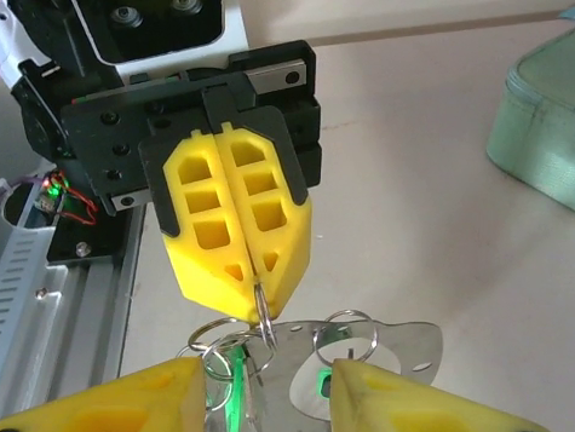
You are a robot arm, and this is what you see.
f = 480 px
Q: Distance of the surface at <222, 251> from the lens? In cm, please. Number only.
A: 14.7
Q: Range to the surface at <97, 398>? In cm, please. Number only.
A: 7.2
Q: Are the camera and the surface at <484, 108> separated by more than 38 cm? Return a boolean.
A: true
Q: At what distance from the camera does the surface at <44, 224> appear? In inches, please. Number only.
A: 17.8
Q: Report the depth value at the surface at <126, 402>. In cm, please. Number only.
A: 7.1
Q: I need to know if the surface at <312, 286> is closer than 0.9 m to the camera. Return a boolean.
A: true
